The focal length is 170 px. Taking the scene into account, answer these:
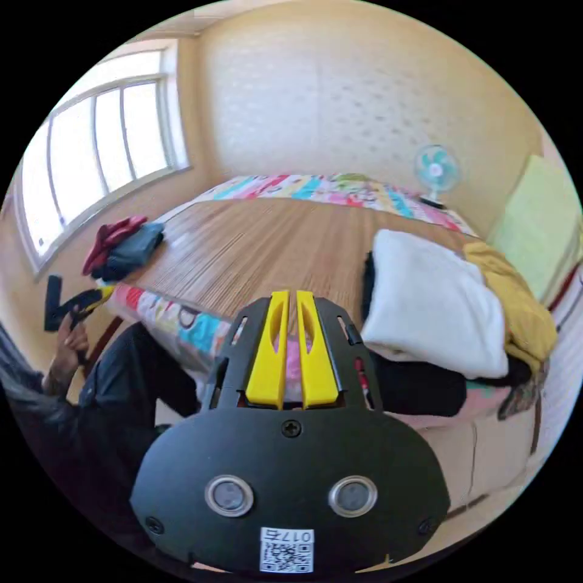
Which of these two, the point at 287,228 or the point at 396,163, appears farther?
the point at 396,163

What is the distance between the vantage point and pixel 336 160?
48.26 inches

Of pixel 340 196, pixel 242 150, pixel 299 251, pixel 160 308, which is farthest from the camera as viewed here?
pixel 242 150

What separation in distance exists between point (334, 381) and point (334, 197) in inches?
44.27

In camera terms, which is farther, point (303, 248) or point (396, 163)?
point (396, 163)

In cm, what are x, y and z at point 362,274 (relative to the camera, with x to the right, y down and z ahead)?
(19.7, -6.7, 44.9)

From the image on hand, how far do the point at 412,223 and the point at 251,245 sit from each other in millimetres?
799

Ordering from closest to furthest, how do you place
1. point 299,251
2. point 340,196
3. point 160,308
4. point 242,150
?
1. point 160,308
2. point 299,251
3. point 340,196
4. point 242,150

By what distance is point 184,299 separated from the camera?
1.367 feet

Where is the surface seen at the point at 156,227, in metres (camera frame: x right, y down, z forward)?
(-0.669, -0.349, 0.644)

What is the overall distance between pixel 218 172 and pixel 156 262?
179.9 centimetres

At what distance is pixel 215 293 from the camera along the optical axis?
0.419 meters

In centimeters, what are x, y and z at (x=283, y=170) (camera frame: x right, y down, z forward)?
(-8.2, -129.3, 145.0)

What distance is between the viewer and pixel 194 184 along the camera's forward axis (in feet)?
5.128

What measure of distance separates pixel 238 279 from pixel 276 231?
0.283 meters

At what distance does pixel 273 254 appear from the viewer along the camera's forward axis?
525 mm

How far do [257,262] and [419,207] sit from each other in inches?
46.22

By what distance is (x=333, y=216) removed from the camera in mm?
723

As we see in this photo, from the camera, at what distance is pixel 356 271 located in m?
0.461

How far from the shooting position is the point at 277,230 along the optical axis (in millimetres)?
637

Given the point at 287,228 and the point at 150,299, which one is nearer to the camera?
the point at 150,299

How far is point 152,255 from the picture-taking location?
609mm

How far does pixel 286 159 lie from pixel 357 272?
5.234 ft
